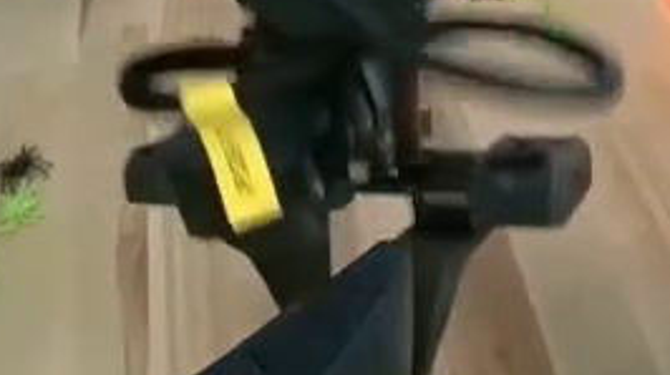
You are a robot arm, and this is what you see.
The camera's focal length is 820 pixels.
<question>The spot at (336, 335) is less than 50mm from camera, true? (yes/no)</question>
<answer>no</answer>
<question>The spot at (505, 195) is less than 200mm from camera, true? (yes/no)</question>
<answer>no</answer>
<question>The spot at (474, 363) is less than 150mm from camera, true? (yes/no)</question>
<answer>no</answer>
